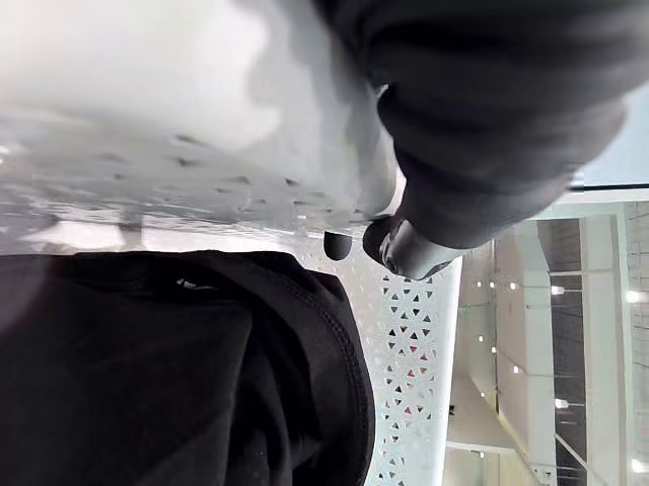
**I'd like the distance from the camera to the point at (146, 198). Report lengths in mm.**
97 mm

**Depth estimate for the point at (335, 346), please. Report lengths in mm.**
108 mm

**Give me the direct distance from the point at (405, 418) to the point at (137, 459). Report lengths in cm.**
20.7 cm

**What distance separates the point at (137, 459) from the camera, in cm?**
6.2 cm

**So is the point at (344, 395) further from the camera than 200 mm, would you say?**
no

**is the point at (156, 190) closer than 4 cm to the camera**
no

